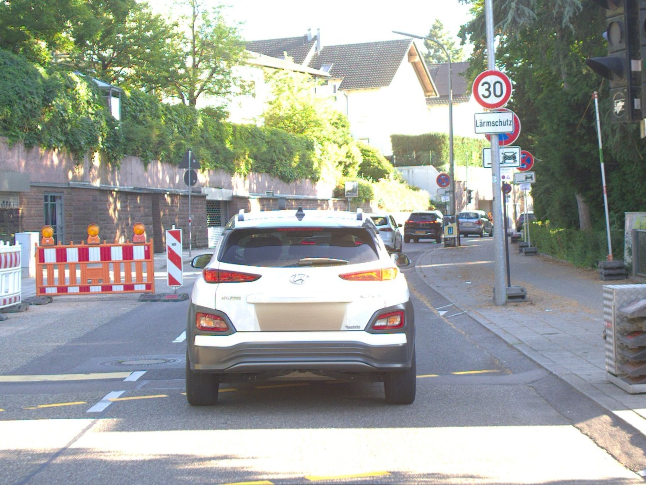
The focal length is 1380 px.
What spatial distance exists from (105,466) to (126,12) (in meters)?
39.1

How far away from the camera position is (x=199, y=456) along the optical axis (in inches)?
354

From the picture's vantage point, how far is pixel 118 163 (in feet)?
156

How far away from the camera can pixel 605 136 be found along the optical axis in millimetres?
28873

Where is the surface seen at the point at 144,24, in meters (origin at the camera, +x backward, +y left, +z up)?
(-57.61, 7.45, 9.03)

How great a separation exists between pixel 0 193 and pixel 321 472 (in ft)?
99.8

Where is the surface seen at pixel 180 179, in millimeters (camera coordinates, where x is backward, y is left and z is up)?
(-56250, 5794, 2543)

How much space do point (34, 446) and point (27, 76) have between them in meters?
31.1

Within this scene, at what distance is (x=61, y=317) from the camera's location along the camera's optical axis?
21908mm

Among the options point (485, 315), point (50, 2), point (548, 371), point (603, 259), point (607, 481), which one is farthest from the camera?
point (50, 2)

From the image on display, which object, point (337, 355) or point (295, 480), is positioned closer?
point (295, 480)

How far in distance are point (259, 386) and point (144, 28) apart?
4668 cm

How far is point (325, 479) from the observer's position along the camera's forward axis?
8.17 meters

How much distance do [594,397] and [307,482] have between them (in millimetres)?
3670

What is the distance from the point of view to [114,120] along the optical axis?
4634cm

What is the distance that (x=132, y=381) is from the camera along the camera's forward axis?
13.2 metres

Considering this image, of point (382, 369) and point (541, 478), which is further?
point (382, 369)

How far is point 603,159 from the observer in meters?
29.8

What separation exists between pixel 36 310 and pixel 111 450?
47.8 ft

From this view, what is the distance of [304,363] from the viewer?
32.9 feet

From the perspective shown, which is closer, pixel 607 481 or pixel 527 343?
pixel 607 481

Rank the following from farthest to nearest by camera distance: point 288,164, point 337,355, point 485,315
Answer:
point 288,164 > point 485,315 > point 337,355

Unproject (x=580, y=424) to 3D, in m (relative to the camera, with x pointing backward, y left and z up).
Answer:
(-10.14, -1.89, -1.33)
